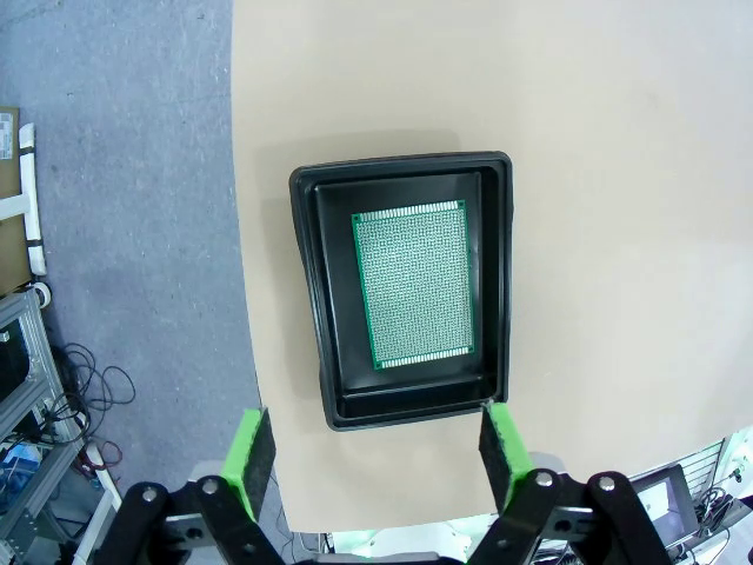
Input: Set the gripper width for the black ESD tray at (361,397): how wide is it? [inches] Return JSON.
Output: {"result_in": 5.1}
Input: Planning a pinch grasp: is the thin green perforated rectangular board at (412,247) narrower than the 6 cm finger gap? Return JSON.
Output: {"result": false}
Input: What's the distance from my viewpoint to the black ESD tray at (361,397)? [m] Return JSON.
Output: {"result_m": 0.319}
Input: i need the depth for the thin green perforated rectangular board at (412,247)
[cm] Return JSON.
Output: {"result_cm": 29.1}
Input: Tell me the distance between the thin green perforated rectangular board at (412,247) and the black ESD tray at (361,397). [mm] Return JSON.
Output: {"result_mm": 121}
